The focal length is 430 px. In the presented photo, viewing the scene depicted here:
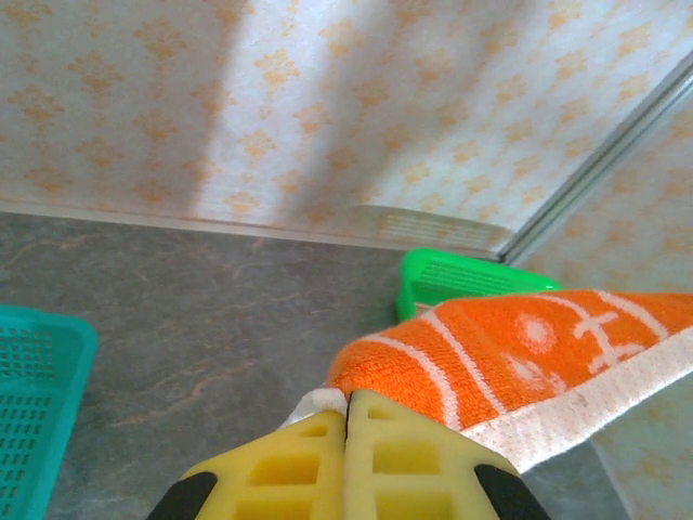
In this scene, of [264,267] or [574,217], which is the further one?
[574,217]

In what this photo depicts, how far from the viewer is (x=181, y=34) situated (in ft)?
1.67

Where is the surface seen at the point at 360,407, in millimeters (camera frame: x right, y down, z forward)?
(4, 29, 85)

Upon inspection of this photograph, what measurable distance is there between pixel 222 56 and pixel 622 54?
23.33 inches

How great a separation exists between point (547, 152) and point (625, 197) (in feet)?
0.54

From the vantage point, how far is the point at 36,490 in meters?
0.35

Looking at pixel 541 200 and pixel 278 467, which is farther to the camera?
pixel 541 200

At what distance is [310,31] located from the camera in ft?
1.76

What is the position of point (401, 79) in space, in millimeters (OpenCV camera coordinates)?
(87, -262, 612)

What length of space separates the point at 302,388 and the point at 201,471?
0.56 metres

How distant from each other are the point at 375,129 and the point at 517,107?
0.778 feet

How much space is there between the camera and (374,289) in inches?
30.32

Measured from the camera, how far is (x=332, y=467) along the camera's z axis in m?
0.07

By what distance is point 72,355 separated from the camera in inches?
17.90

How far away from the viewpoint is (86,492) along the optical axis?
17.42 inches

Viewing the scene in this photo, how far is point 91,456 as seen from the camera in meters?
0.46

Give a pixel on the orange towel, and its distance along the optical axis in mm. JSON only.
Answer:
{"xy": [509, 347], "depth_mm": 160}

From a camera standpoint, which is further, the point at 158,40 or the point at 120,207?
the point at 120,207
